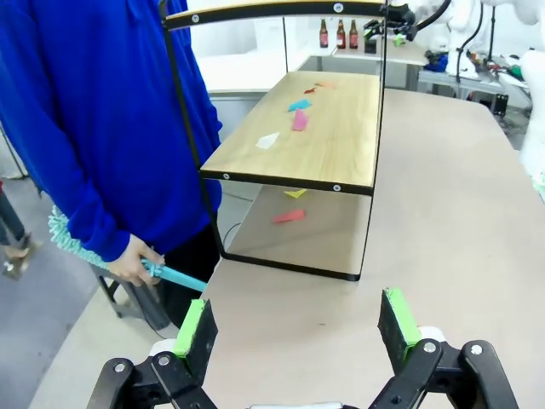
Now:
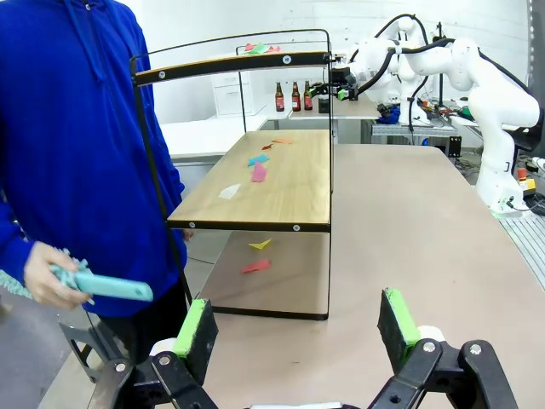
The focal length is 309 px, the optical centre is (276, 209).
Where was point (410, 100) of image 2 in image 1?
[459, 50]
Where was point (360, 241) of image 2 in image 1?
[399, 198]
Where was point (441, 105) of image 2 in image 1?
[490, 59]
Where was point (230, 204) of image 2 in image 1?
[267, 156]
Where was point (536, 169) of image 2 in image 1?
out of view
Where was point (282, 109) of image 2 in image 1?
[326, 45]
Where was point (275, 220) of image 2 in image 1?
[314, 177]
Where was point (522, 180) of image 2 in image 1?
out of view
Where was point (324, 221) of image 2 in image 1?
[366, 183]
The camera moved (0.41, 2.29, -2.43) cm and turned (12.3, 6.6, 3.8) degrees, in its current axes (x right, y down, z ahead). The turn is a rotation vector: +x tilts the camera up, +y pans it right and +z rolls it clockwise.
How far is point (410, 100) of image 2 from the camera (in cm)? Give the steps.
Match in image 1: (459, 50)
Lens distortion: too large to triangulate
Depth ≈ 177.3 cm
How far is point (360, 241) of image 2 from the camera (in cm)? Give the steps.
Match in image 1: (399, 198)
Lens distortion: too large to triangulate
Depth ≈ 57.1 cm
